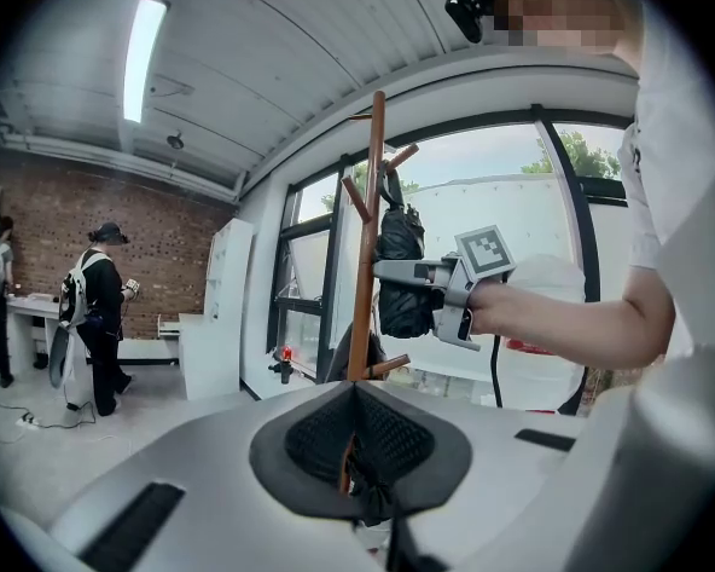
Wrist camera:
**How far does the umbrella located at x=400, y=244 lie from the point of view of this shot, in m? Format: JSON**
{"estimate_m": 0.28}

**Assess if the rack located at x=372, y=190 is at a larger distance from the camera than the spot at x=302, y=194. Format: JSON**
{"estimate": false}

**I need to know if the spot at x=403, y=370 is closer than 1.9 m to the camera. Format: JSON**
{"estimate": true}

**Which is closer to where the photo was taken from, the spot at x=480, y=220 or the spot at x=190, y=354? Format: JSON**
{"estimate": "spot at x=480, y=220"}

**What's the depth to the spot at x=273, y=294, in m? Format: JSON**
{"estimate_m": 1.98}

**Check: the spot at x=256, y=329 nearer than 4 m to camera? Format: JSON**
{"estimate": true}

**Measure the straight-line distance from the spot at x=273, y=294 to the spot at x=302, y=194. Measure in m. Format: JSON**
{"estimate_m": 1.34}

